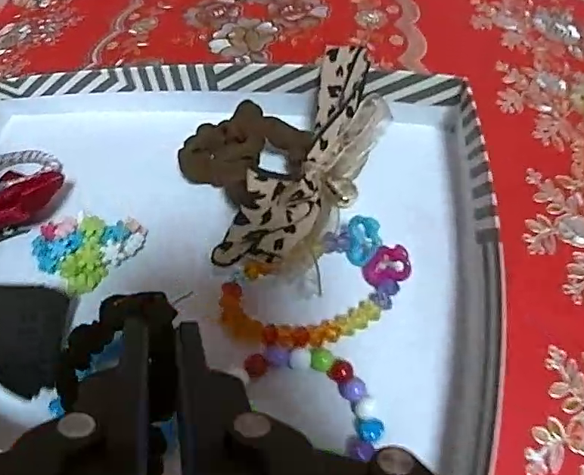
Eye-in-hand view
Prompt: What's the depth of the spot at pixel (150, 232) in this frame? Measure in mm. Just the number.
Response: 230

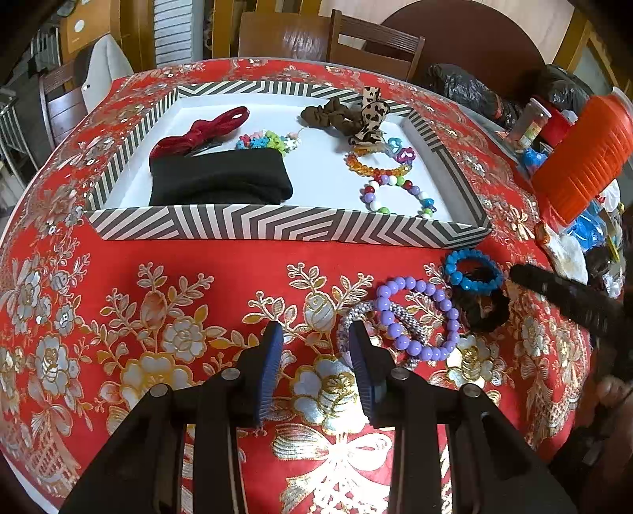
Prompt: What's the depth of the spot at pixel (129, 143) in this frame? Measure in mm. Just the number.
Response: 155

